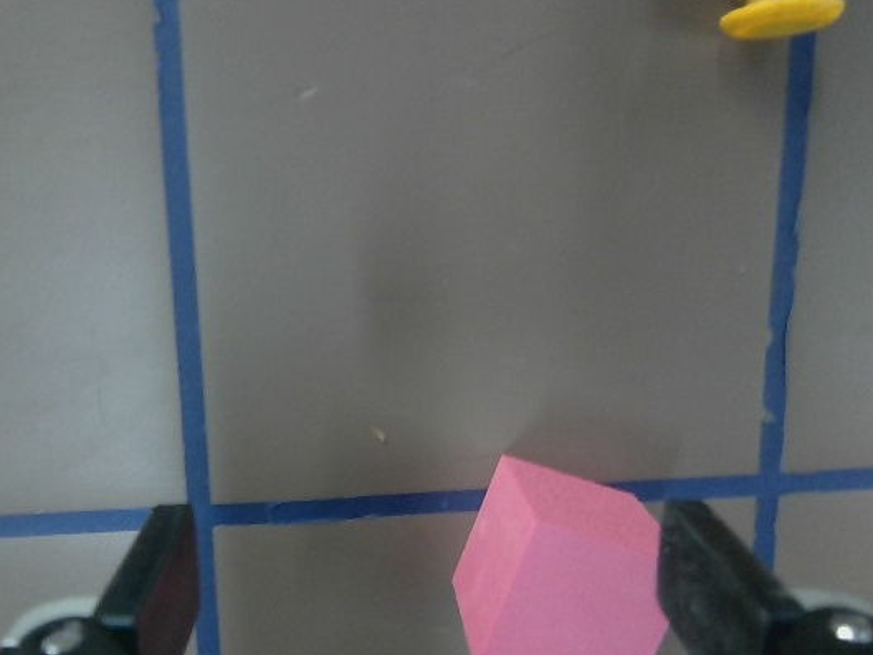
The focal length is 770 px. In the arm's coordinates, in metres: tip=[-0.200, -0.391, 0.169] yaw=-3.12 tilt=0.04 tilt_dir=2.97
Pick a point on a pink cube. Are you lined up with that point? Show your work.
Pink cube: at (553, 581)
Going straight down, the gripper lands at: (392, 344)
Gap right in the picture ~ 0.051 m
Gap up in the picture ~ -0.069 m
Picture right, in the arm's axes = (cos(yaw), sin(yaw)) = (cos(-3.12), sin(-3.12)) = (-1.000, -0.022)
Picture up, in the arm's axes = (-sin(yaw), cos(yaw)) = (0.022, -1.000)
Move = gap right * picture right + gap up * picture up = 0.051 * (-1.000, -0.022) + (-0.069) * (0.022, -1.000) = (-0.053, 0.068) m
New position = tip + move = (-0.200, -0.391) + (-0.053, 0.068) = (-0.253, -0.323) m
Length of the move = sqrt((-0.053)**2 + 0.068**2) = 0.086 m
Lined up (within 0.02 m)? 0.086 >= 0.02, so no
